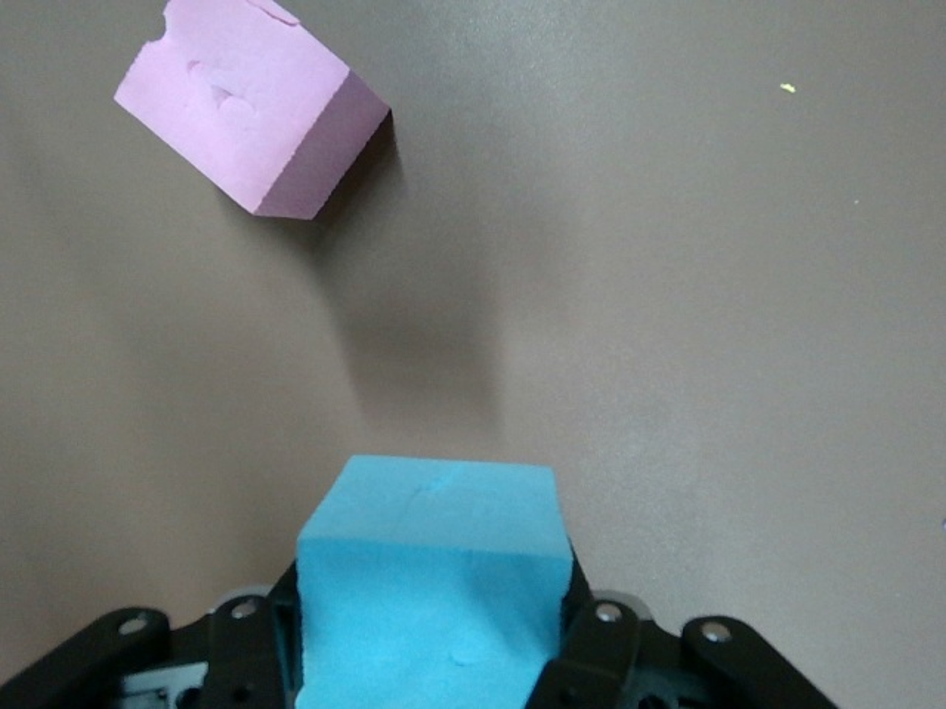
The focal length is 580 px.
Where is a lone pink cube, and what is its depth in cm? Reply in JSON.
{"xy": [244, 111], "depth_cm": 19.2}
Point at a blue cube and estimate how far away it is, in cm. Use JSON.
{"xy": [432, 569], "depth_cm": 12.0}
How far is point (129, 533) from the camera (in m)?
0.298
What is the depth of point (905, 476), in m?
0.253
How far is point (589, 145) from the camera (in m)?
0.239
